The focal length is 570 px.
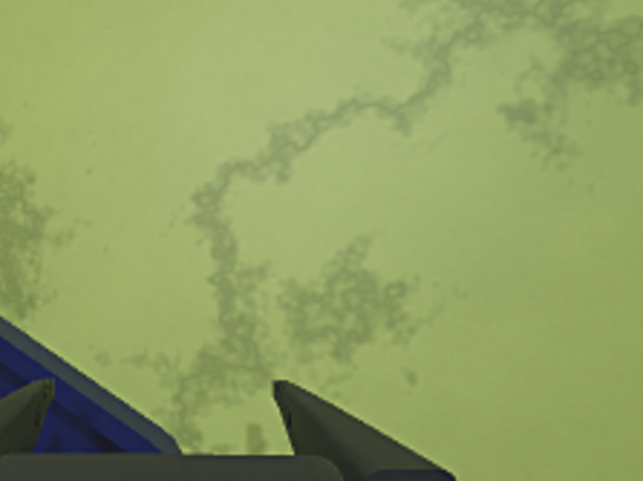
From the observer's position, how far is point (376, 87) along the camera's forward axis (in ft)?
0.68

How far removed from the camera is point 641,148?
207 millimetres

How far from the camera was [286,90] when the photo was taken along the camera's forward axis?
0.671ft

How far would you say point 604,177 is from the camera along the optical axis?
206mm

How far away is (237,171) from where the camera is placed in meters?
0.20

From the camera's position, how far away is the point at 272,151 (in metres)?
0.20

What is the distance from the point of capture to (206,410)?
0.619 ft
